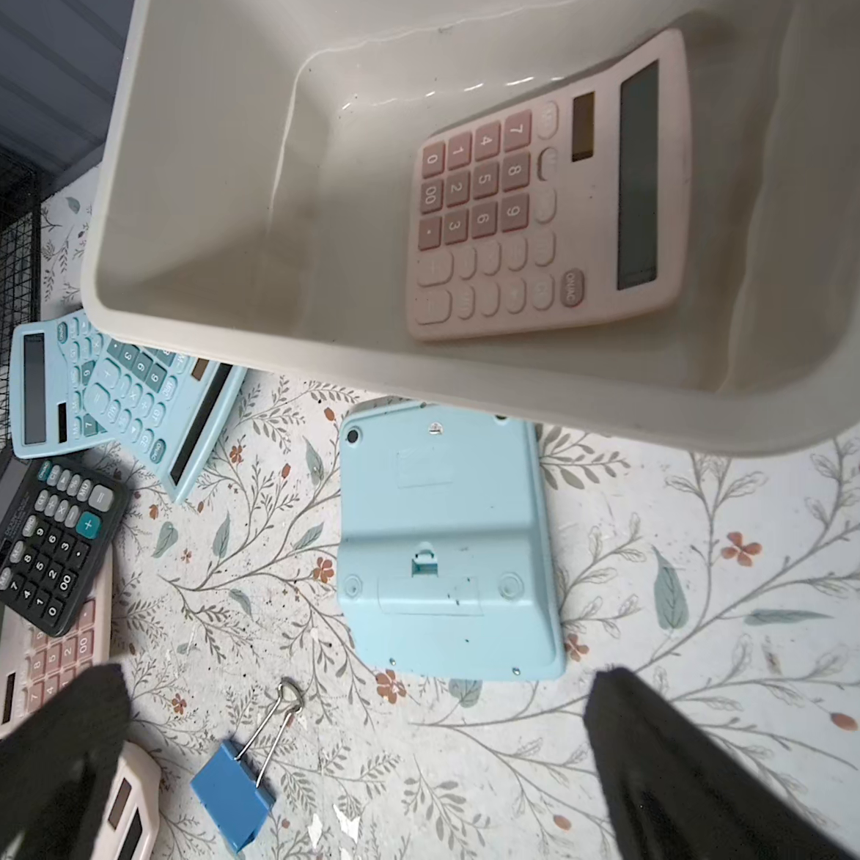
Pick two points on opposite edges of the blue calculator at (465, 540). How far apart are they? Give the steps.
Real size ≈ 11.8 cm
Endpoints: (341, 540), (550, 540)
Size in the image = 550 - 341 = 209 px
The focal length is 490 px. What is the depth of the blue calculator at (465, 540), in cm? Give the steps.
Depth = focal length × real size / size in the image = 490 × 11.8 / 209 = 27.7 cm
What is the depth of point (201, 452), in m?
0.344
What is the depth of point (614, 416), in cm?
12.7
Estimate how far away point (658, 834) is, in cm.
7.6
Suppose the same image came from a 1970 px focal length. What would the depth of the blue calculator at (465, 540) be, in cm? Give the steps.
Depth = focal length × real size / size in the image = 1970 × 11.8 / 209 = 111.2 cm
